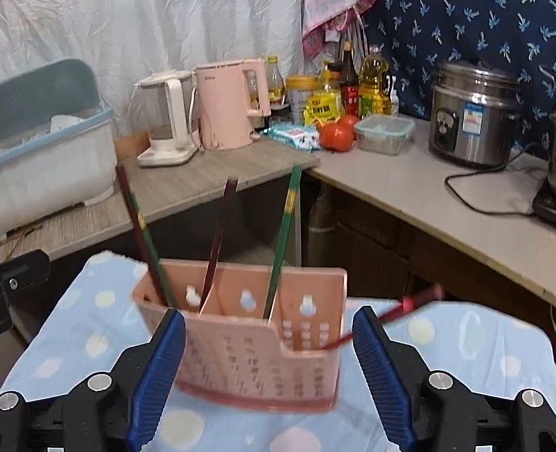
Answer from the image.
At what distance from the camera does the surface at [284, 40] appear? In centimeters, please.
It's about 102.2 centimeters away.
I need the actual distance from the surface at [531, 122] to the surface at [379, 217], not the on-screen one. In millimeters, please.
Somewhere around 616 millimeters.
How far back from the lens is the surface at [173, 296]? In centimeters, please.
Roughly 32.9 centimeters.
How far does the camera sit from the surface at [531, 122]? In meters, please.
0.792 meters, roughly.
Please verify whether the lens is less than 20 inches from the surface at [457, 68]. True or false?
False
